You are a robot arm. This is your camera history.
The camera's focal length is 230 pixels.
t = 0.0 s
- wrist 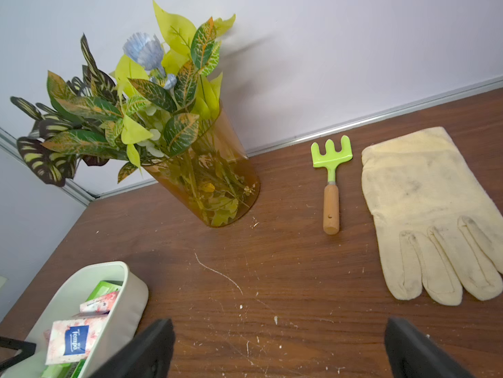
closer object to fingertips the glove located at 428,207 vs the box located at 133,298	the glove
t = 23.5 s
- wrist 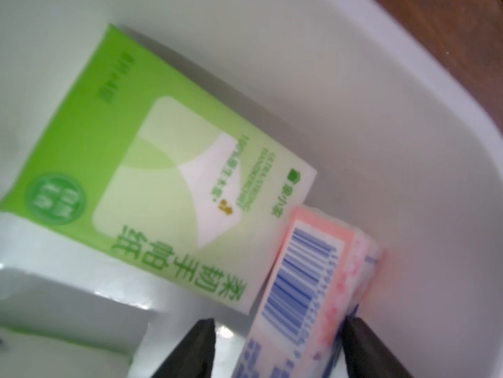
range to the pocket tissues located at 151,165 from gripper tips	0.078 m
